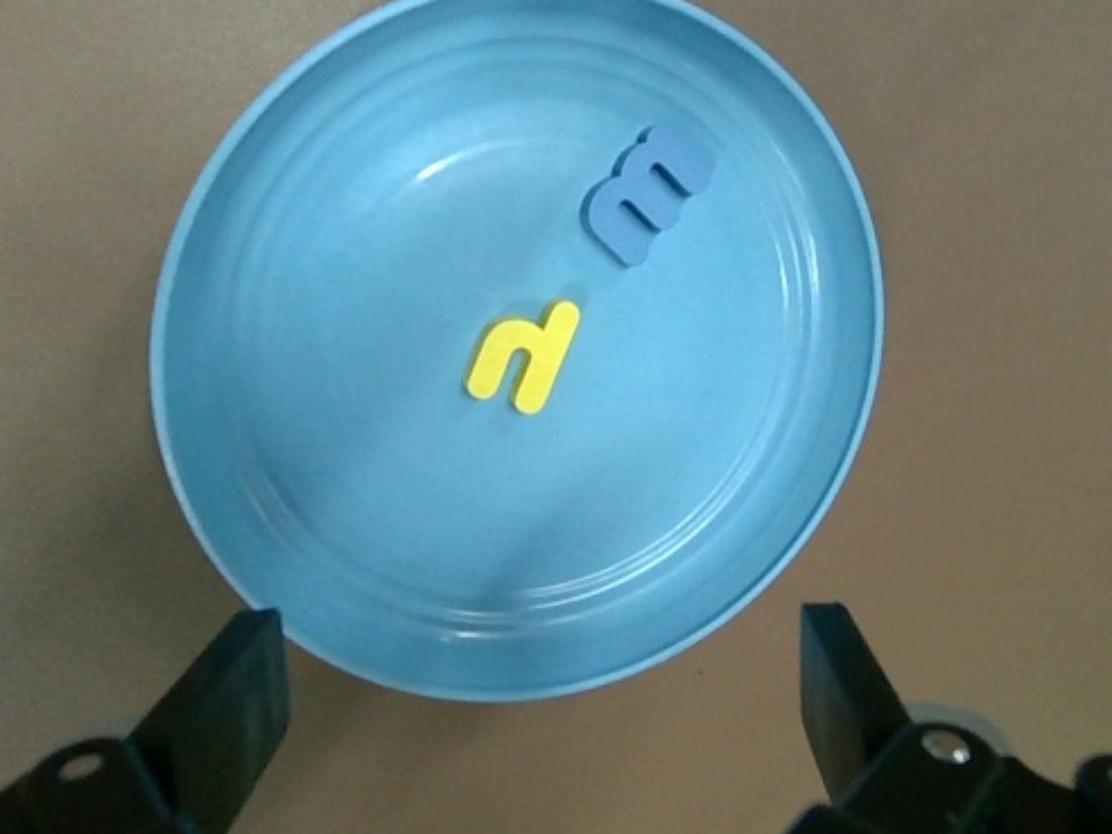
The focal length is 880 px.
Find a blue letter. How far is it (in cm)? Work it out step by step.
Location: (643, 190)
Edge pixels: (601, 244), (688, 140)
Span in pixels = √((688 - 601)² + (244 - 140)²) = 136 px
Physical span ≈ 3.8 cm
Distance = focal length × physical span / span in pixels = 880 × 3.8 / 136 = 24.6 cm
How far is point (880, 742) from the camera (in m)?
0.11
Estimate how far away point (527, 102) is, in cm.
23.4
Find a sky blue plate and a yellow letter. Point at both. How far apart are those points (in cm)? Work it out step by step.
Sky blue plate: pixel (215, 432), depth ≈ 21.6 cm
Yellow letter: pixel (536, 351), depth ≈ 24.1 cm
Offset across the image ≈ 8.0 cm
Depth offset = 24.1 - 21.6 = 2.5 cm
Total distance = √(offset across the image² + depth offset²) = √(8.0² + 2.5²) = 8.4 cm
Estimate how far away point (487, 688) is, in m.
0.24
